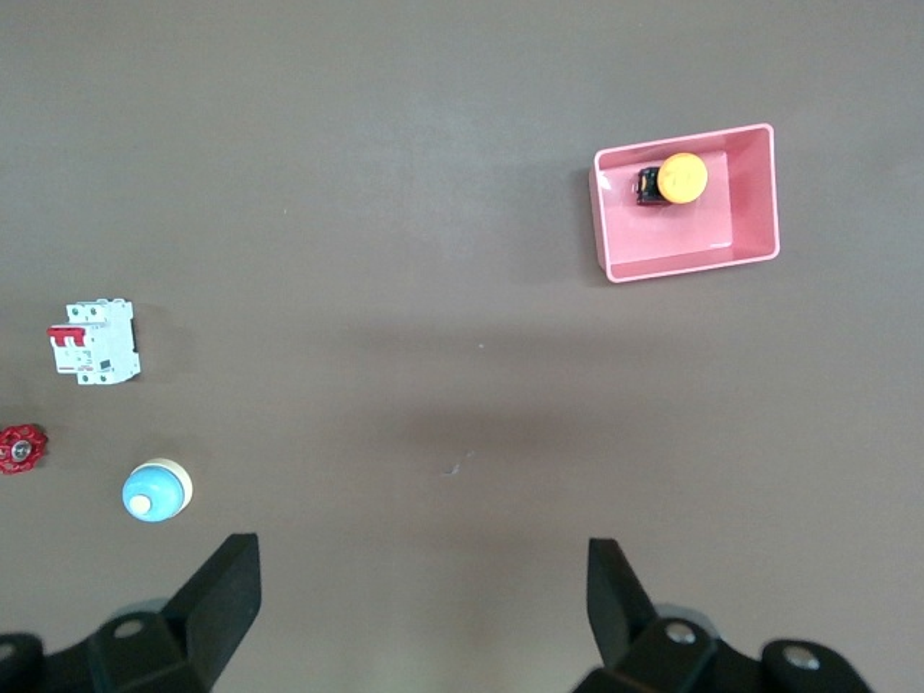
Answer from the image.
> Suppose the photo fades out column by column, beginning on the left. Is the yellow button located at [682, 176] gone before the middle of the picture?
no
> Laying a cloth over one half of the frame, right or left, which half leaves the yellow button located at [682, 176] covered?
right
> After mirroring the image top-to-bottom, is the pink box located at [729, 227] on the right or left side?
right
